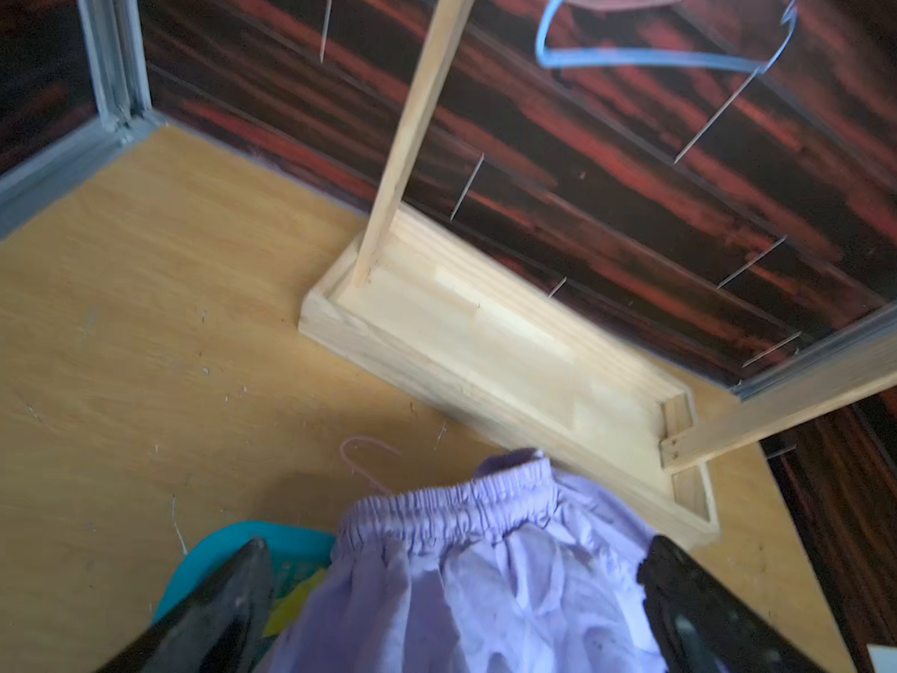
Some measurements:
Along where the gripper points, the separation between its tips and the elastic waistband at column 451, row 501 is 4 in.
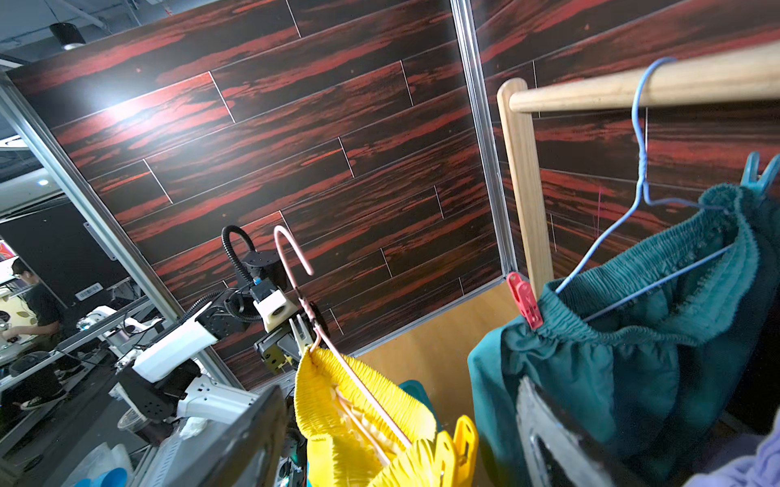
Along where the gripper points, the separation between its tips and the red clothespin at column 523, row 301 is 6 in.
